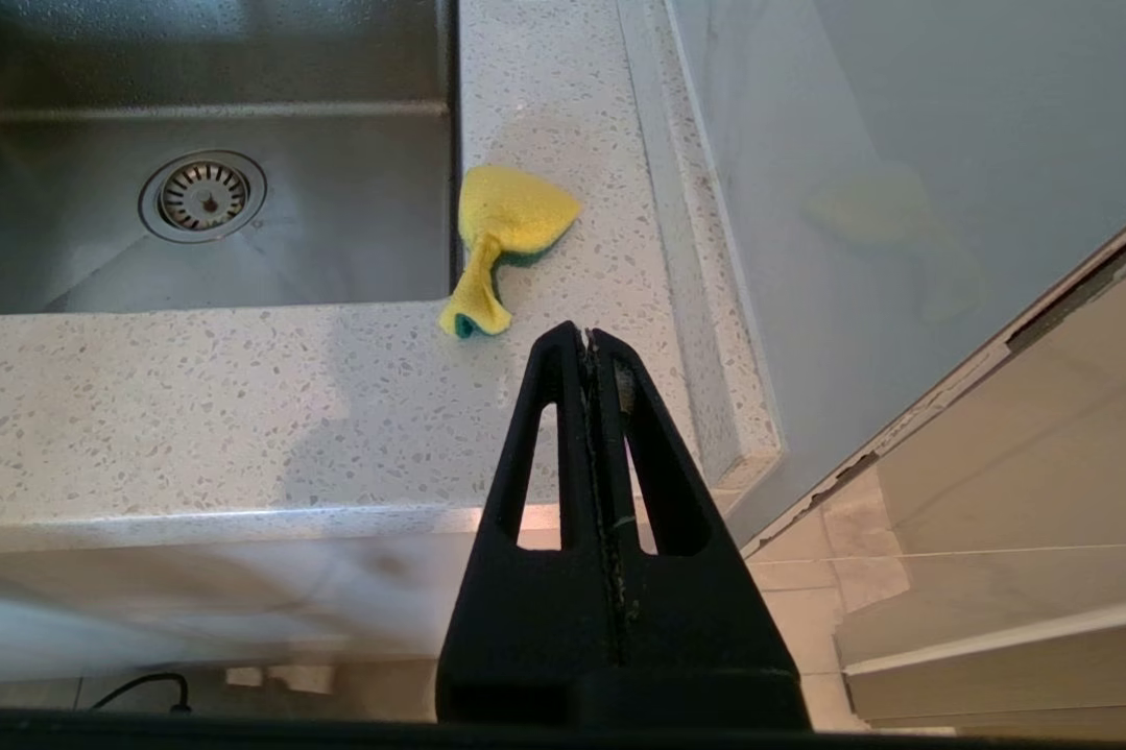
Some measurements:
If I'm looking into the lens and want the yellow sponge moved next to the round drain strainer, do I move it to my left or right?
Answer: right
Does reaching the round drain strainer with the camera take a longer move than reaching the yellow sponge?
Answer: yes
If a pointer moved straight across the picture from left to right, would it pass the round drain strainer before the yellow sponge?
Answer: yes
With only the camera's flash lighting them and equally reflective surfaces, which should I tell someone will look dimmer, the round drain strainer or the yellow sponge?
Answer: the round drain strainer
